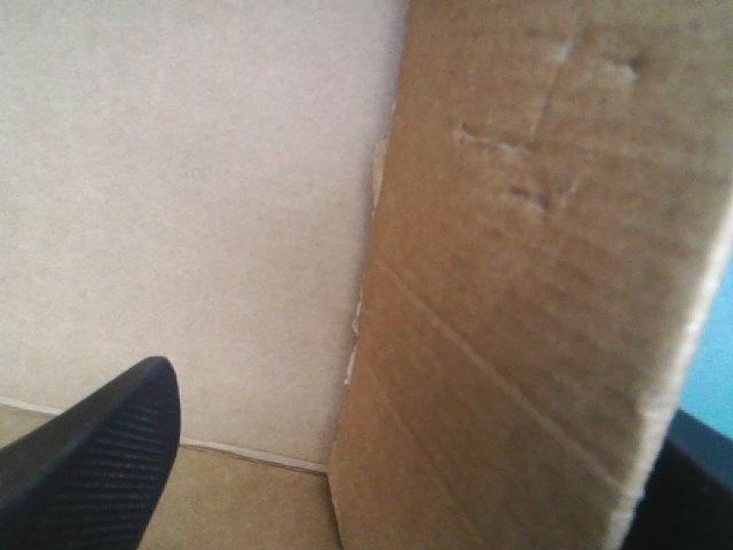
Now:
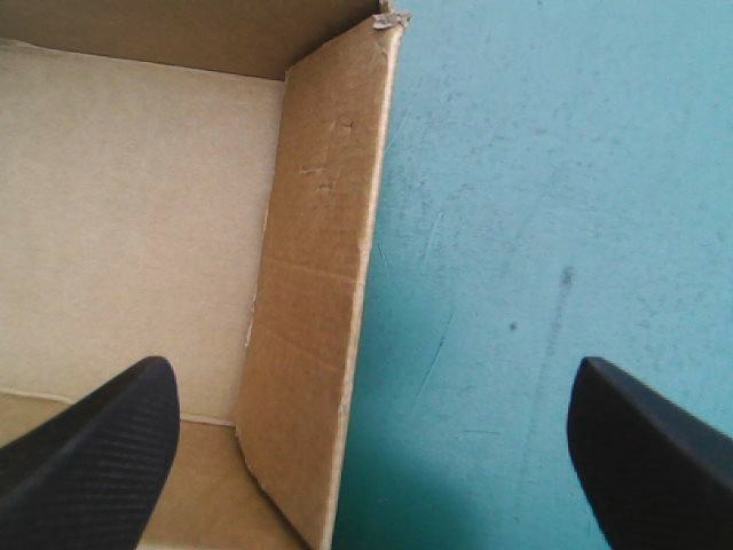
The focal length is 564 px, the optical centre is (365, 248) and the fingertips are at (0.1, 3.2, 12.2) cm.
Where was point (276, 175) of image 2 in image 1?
[398, 114]
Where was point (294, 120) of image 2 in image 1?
[445, 12]
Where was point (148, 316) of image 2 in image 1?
[187, 316]
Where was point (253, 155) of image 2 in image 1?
[342, 61]
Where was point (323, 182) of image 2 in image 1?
[524, 185]
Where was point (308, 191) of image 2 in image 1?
[479, 188]
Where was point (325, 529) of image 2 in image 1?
out of view
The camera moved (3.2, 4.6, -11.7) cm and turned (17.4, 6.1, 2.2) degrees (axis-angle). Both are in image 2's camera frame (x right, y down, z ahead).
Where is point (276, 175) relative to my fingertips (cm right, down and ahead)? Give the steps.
Match in image 1: (398, 114)
Lens distortion: small
Without the rotation = (398, 114) rotated by (-17.4, -6.1, -2.2) degrees = (336, 288)
Disparity in y = 288 − 175 = 113 px
Pixels from centre = 288 − 248 = 40 px
Depth = (focal length × move down − pixels from centre × move ahead) / disparity = (564 × 4.6 − 40 × (-11.7)) / 113 = (2594.4 − (-468)) / 113 = 3062.4 / 113 = 27.1 cm
Right of the camera = (x − centre x) × depth / focal length = (276 − 365) × 27.1 / 564 = -4.3 cm
Down from the camera = (y − centre y) × depth / focal length = (175 − 248) × 27.1 / 564 = -3.5 cm
From the fingertips = (right, down, depth) − fingertips = (-4.3, -3.5, 27.1) − (0.1, 3.2, 12.2) = (-4.4, -6.7, 14.9) cm
Would closing now pinch that exact spot? no
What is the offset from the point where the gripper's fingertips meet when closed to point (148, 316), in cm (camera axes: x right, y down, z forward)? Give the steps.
Match in image 1: (187, 316)
Lens distortion: small
Without the rotation = (187, 316) rotated by (-17.4, -6.1, -2.2) degrees = (104, 519)
Disparity in y = 519 − 316 = 203 px
Pixels from centre = 519 − 248 = 271 px
Depth = (focal length × move down − pixels from centre × move ahead) / disparity = (564 × 4.6 − 271 × (-11.7)) / 203 = (2594.4 − (-3170.7)) / 203 = 5765.1 / 203 = 28.4 cm
Right of the camera = (x − centre x) × depth / focal length = (148 − 365) × 28.4 / 564 = -10.9 cm
Down from the camera = (y − centre y) × depth / focal length = (316 − 248) × 28.4 / 564 = 3.4 cm
From the fingertips = (right, down, depth) − fingertips = (-10.9, 3.4, 28.4) − (0.1, 3.2, 12.2) = (-11.0, 0.2, 16.2) cm
Would closing now pinch that exact spot? no
